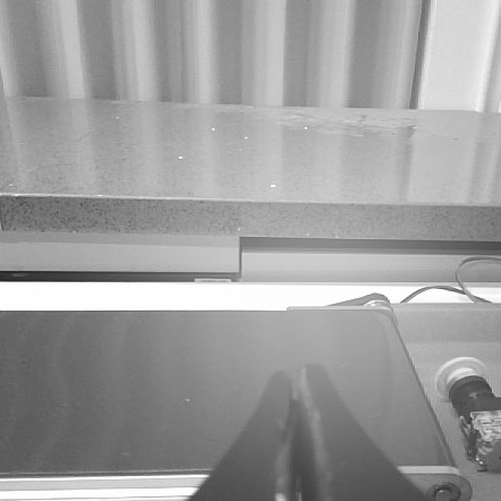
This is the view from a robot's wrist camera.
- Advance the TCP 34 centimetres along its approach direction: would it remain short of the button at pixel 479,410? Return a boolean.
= False
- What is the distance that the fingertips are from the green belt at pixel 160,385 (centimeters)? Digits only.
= 21.5
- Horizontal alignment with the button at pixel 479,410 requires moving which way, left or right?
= right
